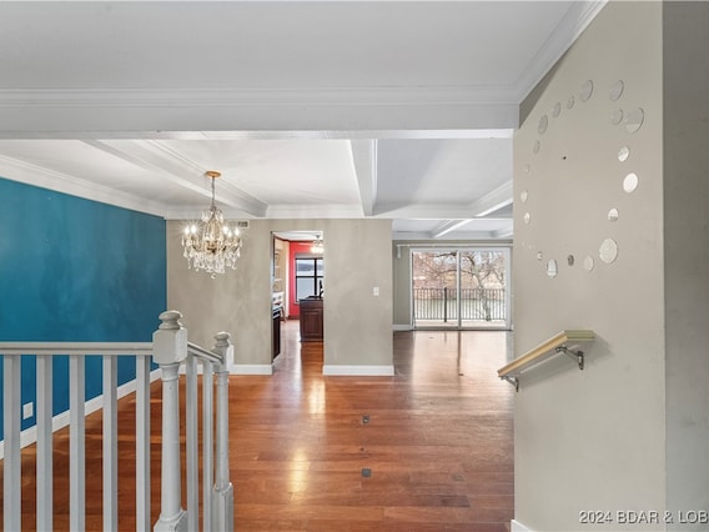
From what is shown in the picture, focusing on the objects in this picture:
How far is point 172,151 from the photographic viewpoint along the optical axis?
264 centimetres

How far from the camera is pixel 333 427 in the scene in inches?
128

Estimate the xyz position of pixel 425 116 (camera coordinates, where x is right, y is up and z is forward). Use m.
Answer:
(0.38, 0.79, 1.78)

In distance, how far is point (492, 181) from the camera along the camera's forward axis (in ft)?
11.8

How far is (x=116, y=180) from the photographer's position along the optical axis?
3.51 m

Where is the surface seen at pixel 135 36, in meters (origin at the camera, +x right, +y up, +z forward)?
(-0.89, 0.93, 1.37)

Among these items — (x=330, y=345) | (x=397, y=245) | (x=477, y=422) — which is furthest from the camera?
(x=397, y=245)

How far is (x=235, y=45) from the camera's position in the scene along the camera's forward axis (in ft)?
4.66

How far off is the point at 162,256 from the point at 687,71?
18.1 feet

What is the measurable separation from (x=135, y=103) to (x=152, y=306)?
3667 mm

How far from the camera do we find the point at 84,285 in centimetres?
363

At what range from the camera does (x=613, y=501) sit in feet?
3.82

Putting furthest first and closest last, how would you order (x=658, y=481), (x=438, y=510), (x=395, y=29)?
(x=438, y=510) → (x=395, y=29) → (x=658, y=481)

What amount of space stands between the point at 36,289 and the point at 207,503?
2728mm

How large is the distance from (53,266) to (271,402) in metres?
2.58

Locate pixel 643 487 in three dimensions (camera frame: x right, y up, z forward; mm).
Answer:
(910, -697, 1045)

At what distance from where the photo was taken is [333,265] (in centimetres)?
499

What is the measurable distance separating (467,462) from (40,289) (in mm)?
4062

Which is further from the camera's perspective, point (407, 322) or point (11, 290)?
point (407, 322)

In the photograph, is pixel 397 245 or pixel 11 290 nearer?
pixel 11 290

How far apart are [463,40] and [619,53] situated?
56cm

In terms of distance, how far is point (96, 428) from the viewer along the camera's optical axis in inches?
131

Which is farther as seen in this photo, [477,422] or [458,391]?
[458,391]
